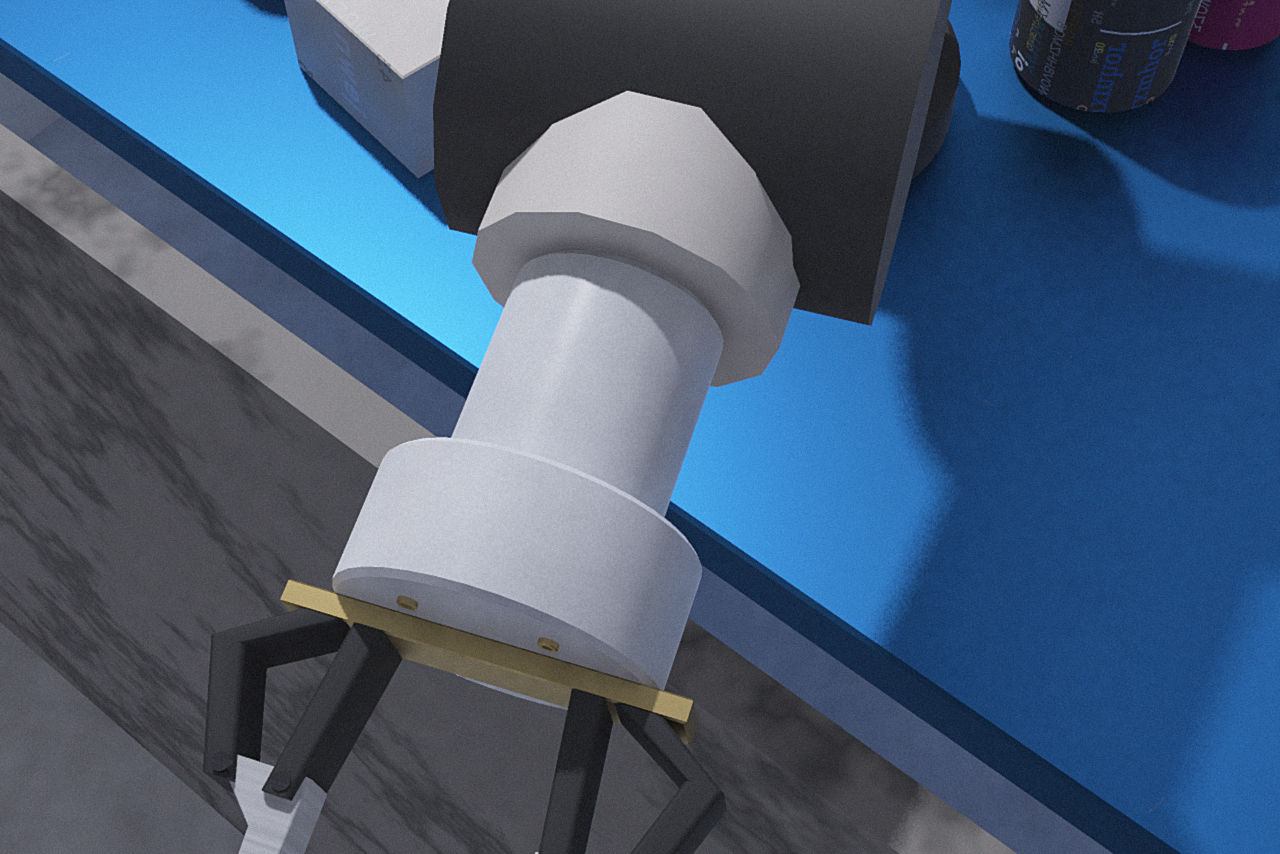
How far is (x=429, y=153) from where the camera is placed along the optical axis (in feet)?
2.46

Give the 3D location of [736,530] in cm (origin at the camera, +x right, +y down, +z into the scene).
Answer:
(3.7, 4.0, 65.7)

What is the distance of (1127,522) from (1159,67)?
223mm

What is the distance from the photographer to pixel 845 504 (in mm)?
664

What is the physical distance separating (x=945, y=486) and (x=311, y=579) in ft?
0.82

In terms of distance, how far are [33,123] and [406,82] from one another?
1079mm

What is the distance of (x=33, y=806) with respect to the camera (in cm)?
128.6

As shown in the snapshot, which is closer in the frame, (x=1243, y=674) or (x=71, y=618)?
(x=1243, y=674)

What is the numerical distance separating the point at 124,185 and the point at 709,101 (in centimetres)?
133.0

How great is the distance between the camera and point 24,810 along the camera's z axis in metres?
1.28

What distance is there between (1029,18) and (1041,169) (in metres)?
0.07

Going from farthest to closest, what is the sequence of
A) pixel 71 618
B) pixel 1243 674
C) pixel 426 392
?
pixel 426 392
pixel 71 618
pixel 1243 674

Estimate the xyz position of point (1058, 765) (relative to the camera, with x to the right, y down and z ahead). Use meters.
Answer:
(0.148, 0.120, 0.604)

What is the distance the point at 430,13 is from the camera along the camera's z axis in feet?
2.38

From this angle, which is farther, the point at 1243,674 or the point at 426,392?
the point at 426,392

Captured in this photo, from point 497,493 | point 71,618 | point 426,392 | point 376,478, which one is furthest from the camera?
point 426,392

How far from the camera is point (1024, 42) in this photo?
2.533 ft

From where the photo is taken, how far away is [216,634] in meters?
0.40

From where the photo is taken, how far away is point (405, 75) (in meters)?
0.71

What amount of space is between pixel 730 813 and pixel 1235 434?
0.29 m

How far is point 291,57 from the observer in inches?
31.42

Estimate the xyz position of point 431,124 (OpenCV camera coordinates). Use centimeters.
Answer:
(-9.0, -13.1, 73.7)
